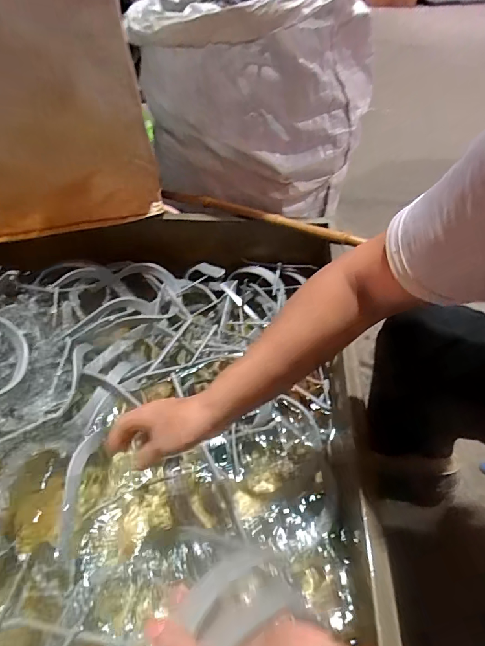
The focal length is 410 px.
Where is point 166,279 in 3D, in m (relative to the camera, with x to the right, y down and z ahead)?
(-0.156, -0.091, 0.848)

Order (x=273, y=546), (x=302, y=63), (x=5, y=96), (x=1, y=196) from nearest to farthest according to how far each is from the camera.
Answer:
1. (x=273, y=546)
2. (x=302, y=63)
3. (x=5, y=96)
4. (x=1, y=196)

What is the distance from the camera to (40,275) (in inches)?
33.87

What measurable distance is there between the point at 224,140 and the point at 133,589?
29.20 inches

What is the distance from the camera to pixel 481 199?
0.754 feet

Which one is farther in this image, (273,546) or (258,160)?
(258,160)

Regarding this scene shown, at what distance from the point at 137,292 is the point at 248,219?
273mm

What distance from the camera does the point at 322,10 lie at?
0.585 m

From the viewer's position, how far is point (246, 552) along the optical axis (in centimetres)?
51.8

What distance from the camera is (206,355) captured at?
735 mm

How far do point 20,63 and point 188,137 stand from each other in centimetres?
30.7

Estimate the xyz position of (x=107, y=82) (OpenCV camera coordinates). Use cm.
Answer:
(-25.7, -46.3, 77.9)

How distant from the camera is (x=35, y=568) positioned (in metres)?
0.550

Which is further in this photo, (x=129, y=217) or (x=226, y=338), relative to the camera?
(x=129, y=217)

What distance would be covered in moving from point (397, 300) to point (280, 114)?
51.8cm

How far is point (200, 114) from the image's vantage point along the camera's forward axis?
2.649 ft

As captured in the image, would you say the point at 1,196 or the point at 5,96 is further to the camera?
the point at 1,196

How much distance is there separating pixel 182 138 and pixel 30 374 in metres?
0.550

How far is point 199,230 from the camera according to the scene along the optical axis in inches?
33.69

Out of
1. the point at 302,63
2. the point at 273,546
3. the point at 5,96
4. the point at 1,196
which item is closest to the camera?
the point at 273,546

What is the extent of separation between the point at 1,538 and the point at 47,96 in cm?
73.7

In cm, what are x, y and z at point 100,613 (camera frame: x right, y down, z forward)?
(-16.2, 33.1, 48.4)

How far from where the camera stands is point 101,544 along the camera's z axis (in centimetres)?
56.1
